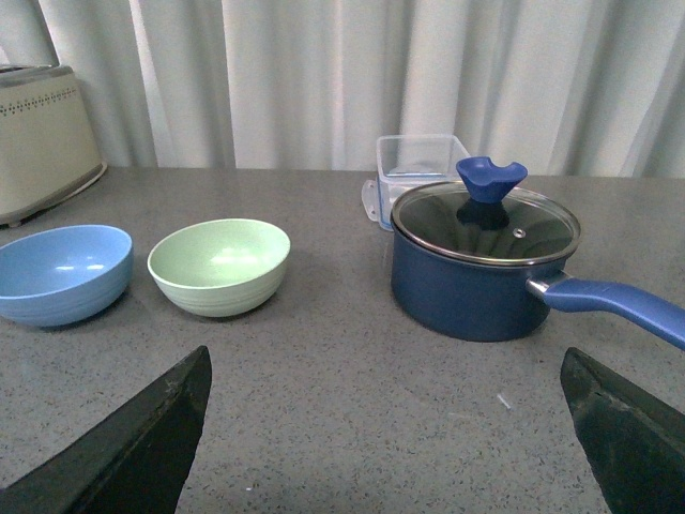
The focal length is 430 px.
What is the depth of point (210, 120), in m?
0.76
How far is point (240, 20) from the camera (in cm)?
65.0
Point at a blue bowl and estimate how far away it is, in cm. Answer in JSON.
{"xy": [62, 273], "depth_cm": 45.0}
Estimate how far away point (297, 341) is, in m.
0.38
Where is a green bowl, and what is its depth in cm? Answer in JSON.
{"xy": [217, 268], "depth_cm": 46.6}
